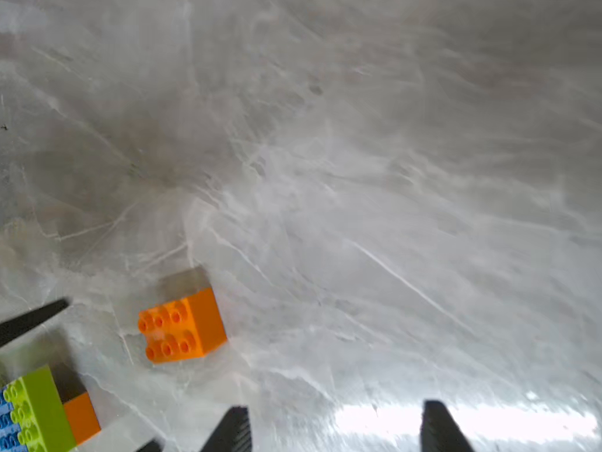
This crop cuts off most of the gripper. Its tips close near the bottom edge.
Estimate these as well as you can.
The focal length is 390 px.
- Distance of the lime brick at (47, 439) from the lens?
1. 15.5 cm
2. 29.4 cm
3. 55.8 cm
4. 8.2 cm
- 2
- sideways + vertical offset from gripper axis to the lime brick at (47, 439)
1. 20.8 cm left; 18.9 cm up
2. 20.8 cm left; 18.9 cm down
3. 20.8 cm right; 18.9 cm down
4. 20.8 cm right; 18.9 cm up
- 2
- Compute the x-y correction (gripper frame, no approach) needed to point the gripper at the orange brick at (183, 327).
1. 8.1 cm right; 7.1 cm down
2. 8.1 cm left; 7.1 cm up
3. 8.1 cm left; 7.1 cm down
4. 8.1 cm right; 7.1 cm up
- 3
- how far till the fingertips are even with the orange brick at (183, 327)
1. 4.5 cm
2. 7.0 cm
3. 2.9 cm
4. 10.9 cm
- 4
